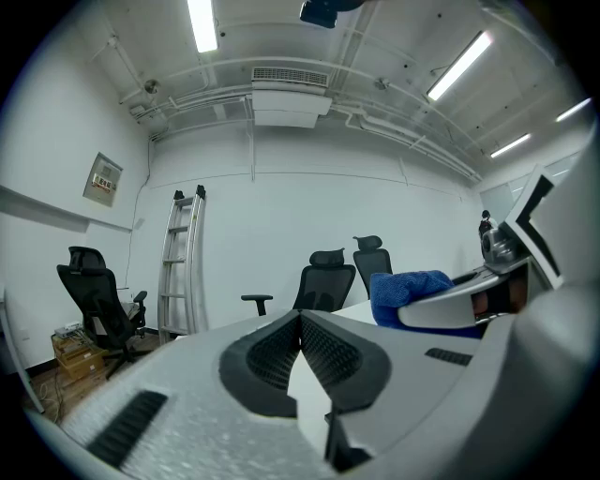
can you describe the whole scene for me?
a wide fisheye camera looks out over a gripper with black ridged finger pads into a white room with pipes and strip lights on the ceiling. there are black office chairs around, a ladder leaning on the wall, and a cardboard box on the floor at the left. a blue cloth sits on the right next to some white equipment.
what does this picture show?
it's a fisheye view from a gripper in a white-walled room with office chairs, a ladder and a blue cloth.
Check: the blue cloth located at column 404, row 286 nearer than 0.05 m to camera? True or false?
False.
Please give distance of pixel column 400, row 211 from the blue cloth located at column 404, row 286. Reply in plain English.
Straight-line distance, pixel column 400, row 211 to the blue cloth located at column 404, row 286: 2.59 m.
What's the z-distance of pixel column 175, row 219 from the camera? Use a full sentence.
The picture puts pixel column 175, row 219 at a depth of 1.47 m.
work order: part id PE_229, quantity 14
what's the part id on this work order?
the part id is PE_229.
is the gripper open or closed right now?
it looks closed, or nearly so
